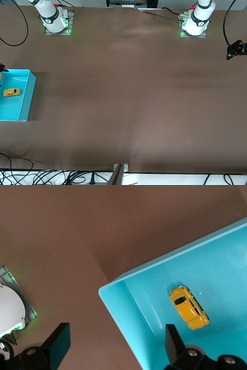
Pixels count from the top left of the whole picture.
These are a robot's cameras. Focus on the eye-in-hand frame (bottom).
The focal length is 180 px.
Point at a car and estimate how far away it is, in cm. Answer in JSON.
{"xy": [189, 308], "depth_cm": 37.3}
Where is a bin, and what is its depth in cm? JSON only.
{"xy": [139, 305], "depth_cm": 45.3}
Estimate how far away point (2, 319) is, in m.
0.53
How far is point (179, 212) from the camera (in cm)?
35.7
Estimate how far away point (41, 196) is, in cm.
44.6
